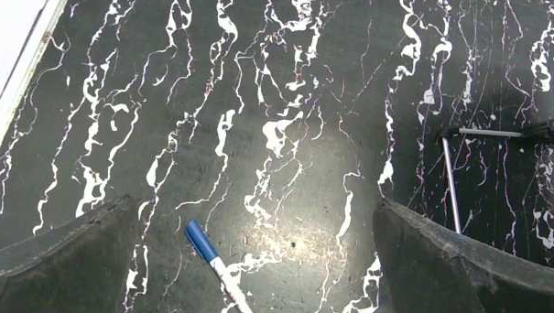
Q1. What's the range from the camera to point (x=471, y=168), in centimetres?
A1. Close to 44 centimetres.

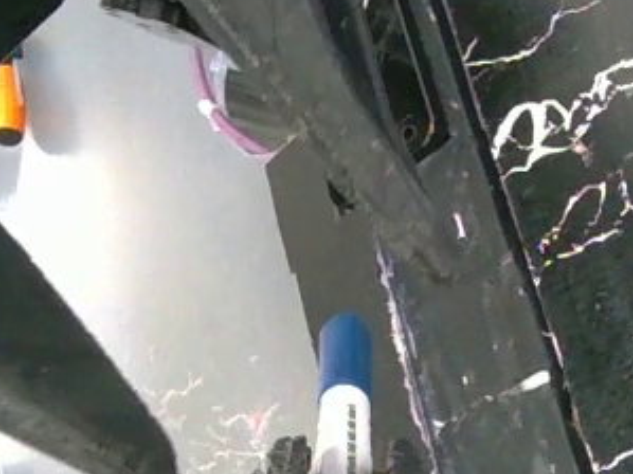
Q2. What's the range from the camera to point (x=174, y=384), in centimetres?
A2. Close to 53 centimetres.

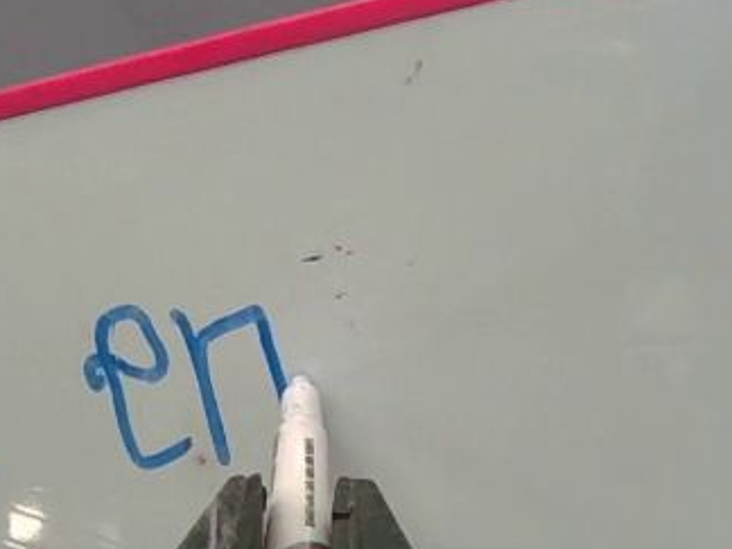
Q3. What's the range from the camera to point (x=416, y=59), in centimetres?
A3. Close to 19 centimetres.

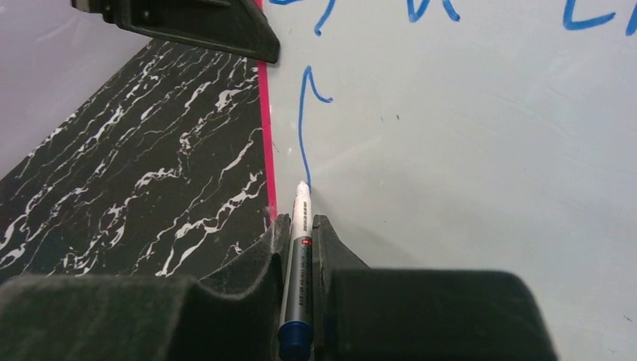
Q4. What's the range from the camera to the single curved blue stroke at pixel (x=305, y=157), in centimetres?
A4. Close to 21 centimetres.

